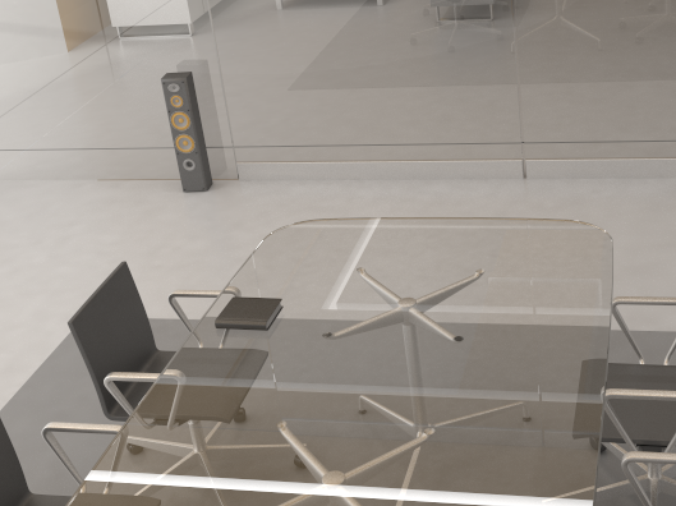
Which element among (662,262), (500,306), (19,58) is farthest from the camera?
(19,58)

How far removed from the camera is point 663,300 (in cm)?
373

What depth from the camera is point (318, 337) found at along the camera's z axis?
367 cm

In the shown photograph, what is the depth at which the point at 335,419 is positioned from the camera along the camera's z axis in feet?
10.7

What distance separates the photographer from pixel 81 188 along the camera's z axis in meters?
7.00

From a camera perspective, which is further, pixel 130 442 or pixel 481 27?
pixel 481 27

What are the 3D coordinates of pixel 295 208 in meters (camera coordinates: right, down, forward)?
(-0.23, -0.25, 6.32)

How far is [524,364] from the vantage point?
3.37 meters

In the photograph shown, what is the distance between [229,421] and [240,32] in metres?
3.46

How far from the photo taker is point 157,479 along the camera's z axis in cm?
314

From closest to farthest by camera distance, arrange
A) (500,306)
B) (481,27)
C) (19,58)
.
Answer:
1. (500,306)
2. (481,27)
3. (19,58)

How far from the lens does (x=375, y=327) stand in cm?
368

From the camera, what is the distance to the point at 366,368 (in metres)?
3.47

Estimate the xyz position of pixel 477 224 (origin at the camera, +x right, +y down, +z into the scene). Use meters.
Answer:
(0.52, -0.11, 4.24)

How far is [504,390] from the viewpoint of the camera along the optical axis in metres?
3.27

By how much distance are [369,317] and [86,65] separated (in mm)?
3622

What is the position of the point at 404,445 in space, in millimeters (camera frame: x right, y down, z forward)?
(182, 519, 3114)

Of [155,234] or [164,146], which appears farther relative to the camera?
[164,146]

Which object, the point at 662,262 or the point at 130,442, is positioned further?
the point at 662,262

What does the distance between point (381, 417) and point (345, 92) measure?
3.38m

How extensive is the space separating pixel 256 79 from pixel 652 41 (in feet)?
7.27

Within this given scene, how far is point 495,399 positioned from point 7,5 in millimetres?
4569

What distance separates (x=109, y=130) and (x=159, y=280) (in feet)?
4.89
